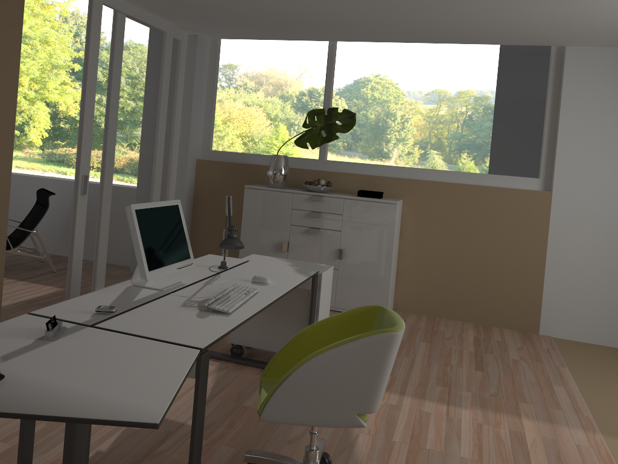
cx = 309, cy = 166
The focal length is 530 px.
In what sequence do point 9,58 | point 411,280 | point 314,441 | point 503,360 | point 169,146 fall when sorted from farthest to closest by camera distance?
1. point 169,146
2. point 411,280
3. point 503,360
4. point 9,58
5. point 314,441

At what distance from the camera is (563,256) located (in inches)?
189

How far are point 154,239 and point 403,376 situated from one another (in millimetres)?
2003

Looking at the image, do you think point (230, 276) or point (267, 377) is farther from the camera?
point (230, 276)

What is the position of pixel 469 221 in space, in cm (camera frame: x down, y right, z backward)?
(52, 152, -503)

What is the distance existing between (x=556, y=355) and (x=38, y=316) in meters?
3.88

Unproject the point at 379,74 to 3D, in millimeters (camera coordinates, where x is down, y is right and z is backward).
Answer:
(-935, 714, -5393)

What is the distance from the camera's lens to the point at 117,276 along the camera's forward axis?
15.9ft

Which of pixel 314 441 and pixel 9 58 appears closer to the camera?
pixel 314 441

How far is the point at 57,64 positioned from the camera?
1231 centimetres

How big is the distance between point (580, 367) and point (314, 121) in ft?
10.2

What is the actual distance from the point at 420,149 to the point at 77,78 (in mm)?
9909

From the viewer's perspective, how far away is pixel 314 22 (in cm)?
471

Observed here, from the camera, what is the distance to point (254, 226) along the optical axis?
524cm

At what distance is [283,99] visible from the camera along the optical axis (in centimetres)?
569

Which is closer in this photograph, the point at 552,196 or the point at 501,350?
the point at 501,350

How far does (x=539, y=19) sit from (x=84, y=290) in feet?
13.9

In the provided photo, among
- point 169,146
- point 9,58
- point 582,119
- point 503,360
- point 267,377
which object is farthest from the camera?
point 169,146

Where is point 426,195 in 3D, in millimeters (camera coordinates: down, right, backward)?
(282, 1141, -5137)

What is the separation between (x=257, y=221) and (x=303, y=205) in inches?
19.8

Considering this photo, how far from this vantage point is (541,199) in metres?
4.84

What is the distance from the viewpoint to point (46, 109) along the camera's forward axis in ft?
40.2

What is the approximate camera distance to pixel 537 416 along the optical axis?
318 cm
